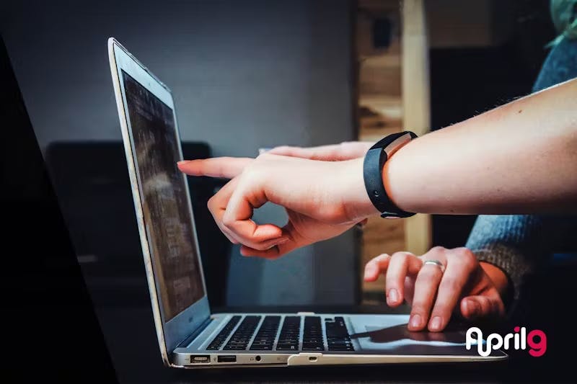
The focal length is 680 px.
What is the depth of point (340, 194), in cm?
43.8
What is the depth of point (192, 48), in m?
0.695
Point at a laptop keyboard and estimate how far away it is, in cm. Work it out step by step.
Position in the image: (285, 333)
Opposite edges: (216, 335), (349, 335)
Size in the image = 349 - 216 = 133 px
Actual size ≈ 9.2 cm
Distance = focal length * actual size / size in the image = 680 * 9.2 / 133 = 47.0 cm
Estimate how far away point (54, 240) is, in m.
0.583
